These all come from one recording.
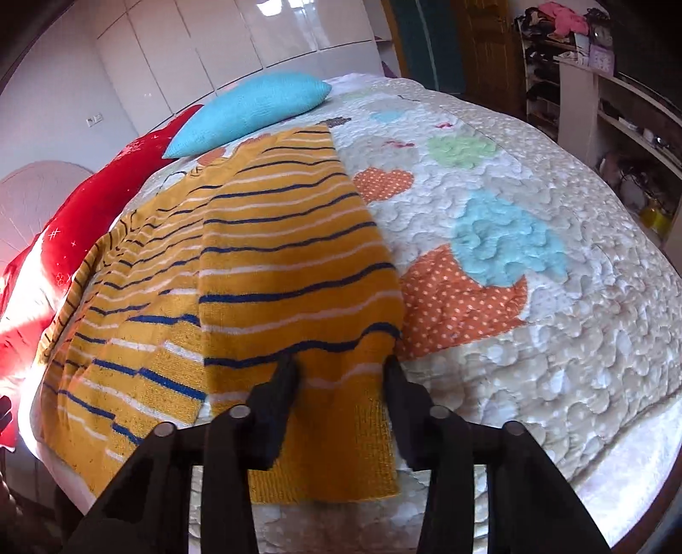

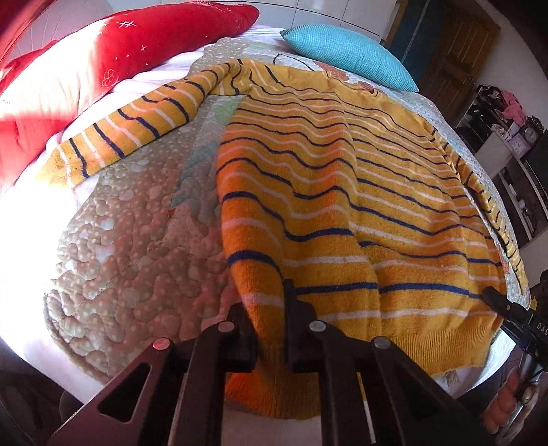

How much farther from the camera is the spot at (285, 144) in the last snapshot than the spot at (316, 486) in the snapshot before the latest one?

11.1 centimetres

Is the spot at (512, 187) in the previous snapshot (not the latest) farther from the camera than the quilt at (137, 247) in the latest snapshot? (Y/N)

Y

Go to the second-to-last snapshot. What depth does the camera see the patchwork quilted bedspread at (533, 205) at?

15.5 centimetres

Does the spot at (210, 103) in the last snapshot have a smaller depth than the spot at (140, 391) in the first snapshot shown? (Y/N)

N

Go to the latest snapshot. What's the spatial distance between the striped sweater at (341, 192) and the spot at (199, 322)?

14.4 centimetres

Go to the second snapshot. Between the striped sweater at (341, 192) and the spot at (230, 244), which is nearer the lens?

the spot at (230, 244)

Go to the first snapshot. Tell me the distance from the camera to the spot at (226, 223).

19.6 centimetres

